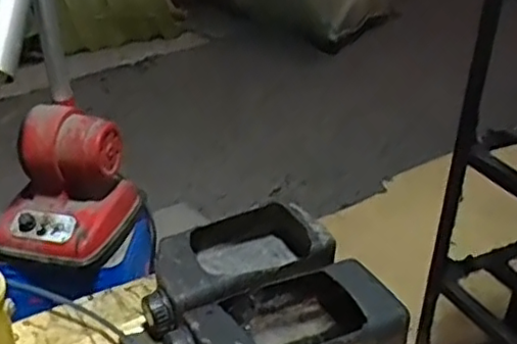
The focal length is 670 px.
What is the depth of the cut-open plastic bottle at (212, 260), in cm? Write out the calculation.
Opposite edges: (142, 309), (324, 229)
Actual span ≈ 22.7 cm
Apparent span = √((324 - 142)² + (309 - 229)²) = 199 px
Distance = focal length · actual span / apparent span = 670 · 22.7 / 199 = 76.4 cm
